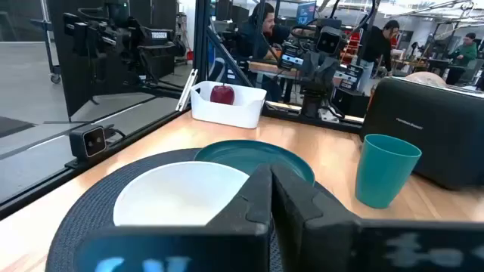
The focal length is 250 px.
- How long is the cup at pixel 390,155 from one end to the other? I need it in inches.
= 4.7
